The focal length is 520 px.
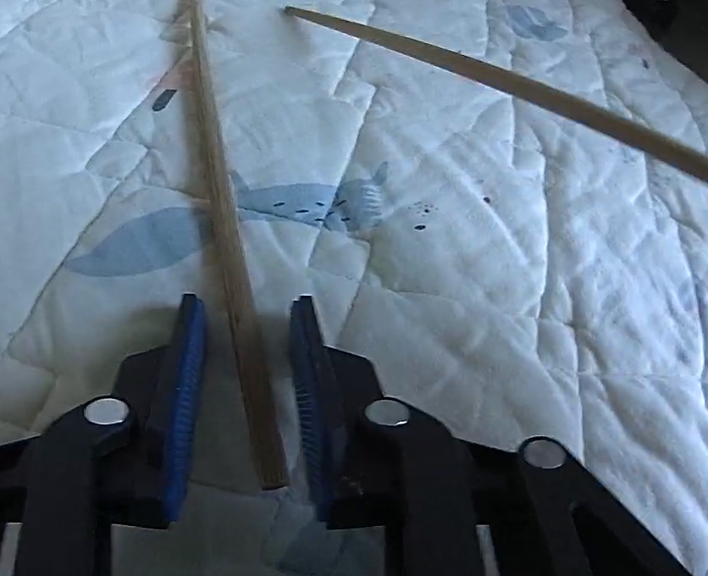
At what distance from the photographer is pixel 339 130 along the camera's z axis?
176mm

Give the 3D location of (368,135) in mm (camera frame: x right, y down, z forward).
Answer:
(6, -53, 178)

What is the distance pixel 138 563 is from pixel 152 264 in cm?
7.6

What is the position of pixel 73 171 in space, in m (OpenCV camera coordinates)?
(-0.083, -0.033, 0.137)

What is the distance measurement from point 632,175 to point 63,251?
224 mm

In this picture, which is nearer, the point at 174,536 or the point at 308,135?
the point at 174,536

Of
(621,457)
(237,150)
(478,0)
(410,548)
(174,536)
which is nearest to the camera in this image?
(410,548)

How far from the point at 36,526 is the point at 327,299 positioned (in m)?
0.10

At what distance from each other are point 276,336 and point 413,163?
8.2cm

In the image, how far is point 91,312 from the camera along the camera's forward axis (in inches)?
4.59

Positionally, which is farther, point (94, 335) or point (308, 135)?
point (308, 135)

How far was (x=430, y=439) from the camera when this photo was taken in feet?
0.26

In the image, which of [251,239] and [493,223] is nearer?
[251,239]

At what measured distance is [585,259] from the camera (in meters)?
0.17

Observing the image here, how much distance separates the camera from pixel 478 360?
0.460 feet

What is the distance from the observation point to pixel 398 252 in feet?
0.50

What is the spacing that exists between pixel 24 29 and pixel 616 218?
10.06 inches

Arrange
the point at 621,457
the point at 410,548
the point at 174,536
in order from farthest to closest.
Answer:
1. the point at 621,457
2. the point at 174,536
3. the point at 410,548

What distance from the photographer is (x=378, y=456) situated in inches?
3.19

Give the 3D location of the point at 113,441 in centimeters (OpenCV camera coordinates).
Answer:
(-3.5, 2.5, 7.2)

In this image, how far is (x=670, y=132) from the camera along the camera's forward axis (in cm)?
24.6

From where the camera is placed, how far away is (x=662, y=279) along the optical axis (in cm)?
17.7

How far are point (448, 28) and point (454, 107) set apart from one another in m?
0.07
